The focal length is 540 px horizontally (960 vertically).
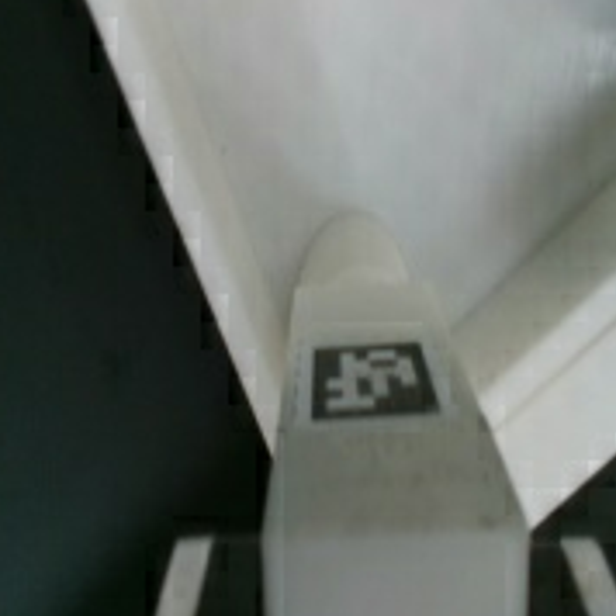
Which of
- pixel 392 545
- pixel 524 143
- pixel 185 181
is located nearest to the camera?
pixel 392 545

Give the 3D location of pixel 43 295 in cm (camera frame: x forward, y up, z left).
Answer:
(16.1, 0.2, 7.5)

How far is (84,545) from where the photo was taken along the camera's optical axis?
0.179m

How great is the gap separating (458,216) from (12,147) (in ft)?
0.402

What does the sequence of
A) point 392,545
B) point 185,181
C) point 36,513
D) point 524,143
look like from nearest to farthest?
1. point 392,545
2. point 185,181
3. point 524,143
4. point 36,513

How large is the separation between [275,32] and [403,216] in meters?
0.046

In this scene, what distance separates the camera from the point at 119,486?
174 millimetres

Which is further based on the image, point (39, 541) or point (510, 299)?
point (39, 541)

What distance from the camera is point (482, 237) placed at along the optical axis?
157mm

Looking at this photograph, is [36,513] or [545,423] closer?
[545,423]

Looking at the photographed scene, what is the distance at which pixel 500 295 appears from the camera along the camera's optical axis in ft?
0.514

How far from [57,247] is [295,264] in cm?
6.6

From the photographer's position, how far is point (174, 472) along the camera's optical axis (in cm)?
17.4

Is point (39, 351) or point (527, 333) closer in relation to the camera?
point (527, 333)

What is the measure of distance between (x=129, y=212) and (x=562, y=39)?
12.2 centimetres

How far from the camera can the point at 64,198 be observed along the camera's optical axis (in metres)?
0.155

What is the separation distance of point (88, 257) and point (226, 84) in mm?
49

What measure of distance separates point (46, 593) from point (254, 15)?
12.3 cm

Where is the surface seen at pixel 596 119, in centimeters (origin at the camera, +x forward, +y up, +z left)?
(15.0, 3.0, -8.2)

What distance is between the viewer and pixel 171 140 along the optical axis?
0.404 ft

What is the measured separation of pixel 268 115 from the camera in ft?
0.488

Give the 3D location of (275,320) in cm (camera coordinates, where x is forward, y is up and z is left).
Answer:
(15.7, -0.2, 0.9)

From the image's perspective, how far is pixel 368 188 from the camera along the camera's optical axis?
0.153 metres
